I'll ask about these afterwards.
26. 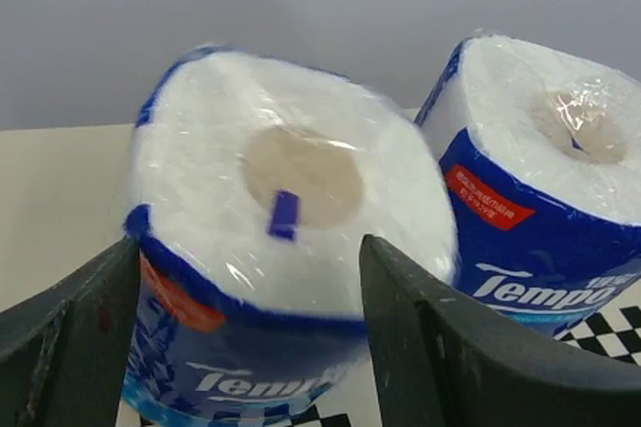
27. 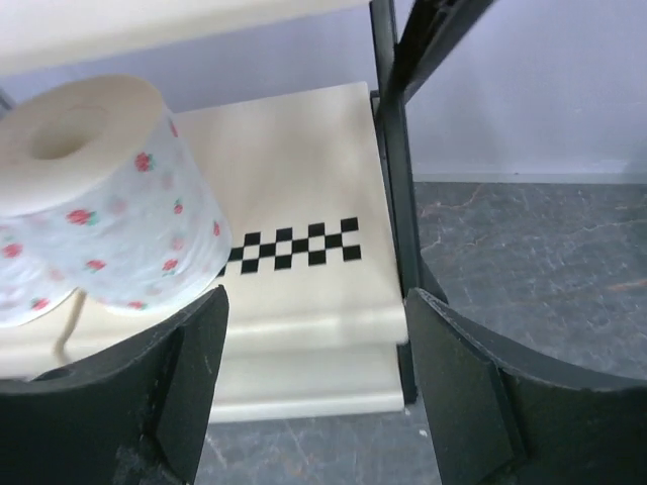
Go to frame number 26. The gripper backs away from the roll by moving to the left.
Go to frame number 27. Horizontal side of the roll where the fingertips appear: right
